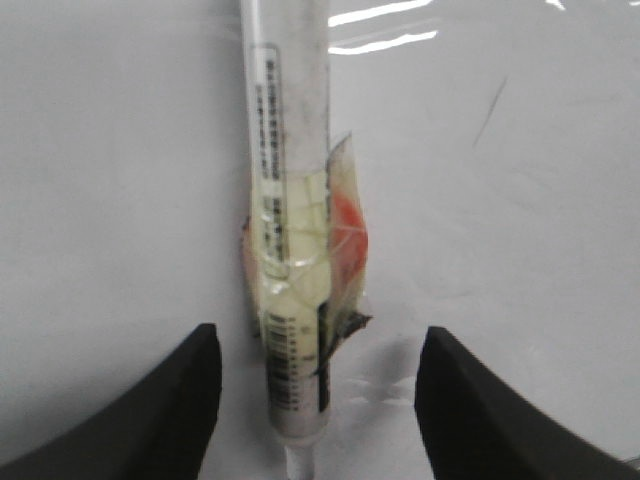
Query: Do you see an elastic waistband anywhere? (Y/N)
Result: N
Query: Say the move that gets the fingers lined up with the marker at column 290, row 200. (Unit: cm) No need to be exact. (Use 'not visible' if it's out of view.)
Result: Left by 1 centimeter and up by 4 centimeters
